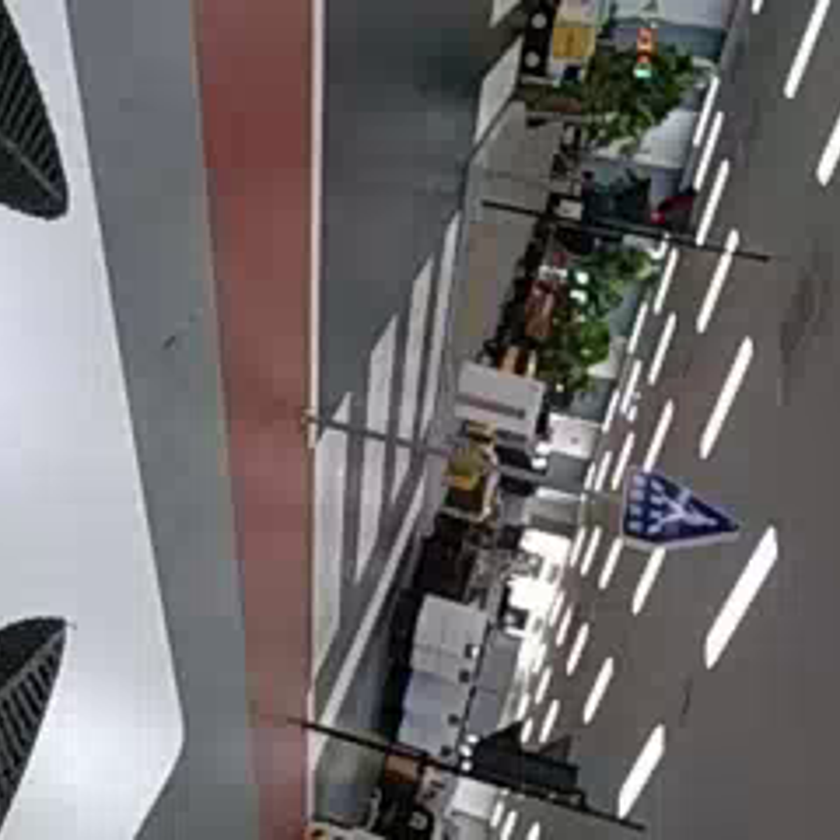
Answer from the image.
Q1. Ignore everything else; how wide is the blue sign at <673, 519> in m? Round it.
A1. 0.4m

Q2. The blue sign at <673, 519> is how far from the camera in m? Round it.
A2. 3.2m

